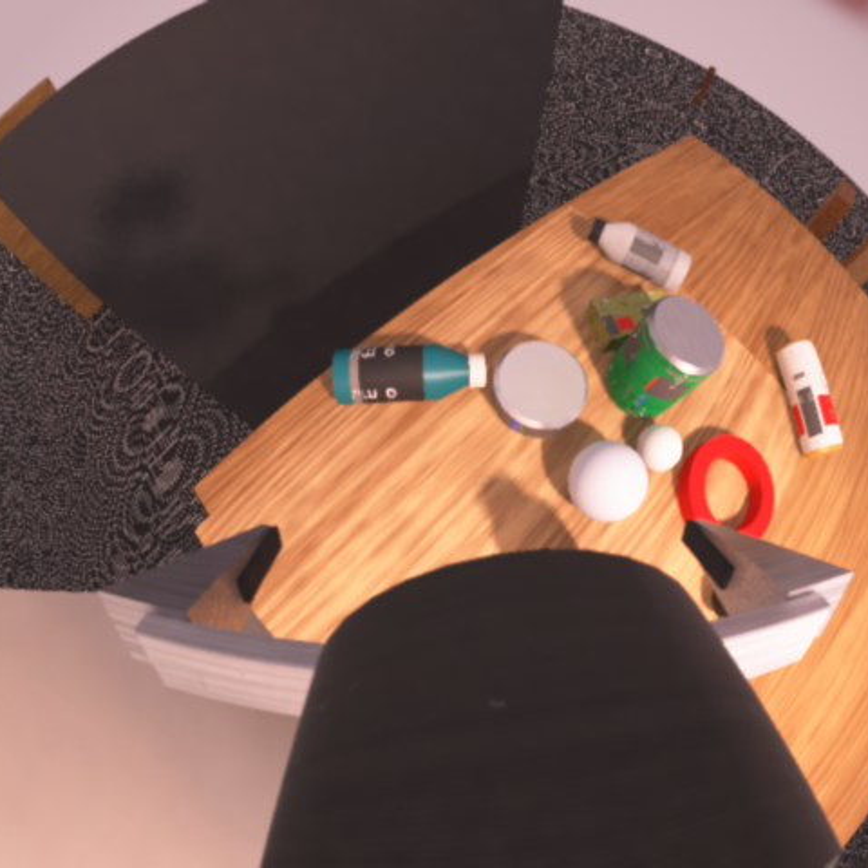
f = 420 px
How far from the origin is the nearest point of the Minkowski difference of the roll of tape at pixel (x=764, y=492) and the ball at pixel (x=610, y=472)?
Approximately 2.1 inches
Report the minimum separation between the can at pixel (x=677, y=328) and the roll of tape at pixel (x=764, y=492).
Approximately 1.9 inches
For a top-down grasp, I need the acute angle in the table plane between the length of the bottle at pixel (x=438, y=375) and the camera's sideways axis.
Approximately 2 degrees
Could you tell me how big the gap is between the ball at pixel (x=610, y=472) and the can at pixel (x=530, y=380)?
Approximately 1.0 inches
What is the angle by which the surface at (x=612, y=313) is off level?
Approximately 1 degree
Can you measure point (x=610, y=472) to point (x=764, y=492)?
Approximately 7.8 inches
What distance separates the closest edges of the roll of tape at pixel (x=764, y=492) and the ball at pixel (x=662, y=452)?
Approximately 0.6 inches
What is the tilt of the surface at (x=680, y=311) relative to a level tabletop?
Approximately 0 degrees
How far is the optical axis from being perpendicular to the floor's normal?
Approximately 72 degrees
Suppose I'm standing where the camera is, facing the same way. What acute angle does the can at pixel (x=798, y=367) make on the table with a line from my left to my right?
Approximately 87 degrees
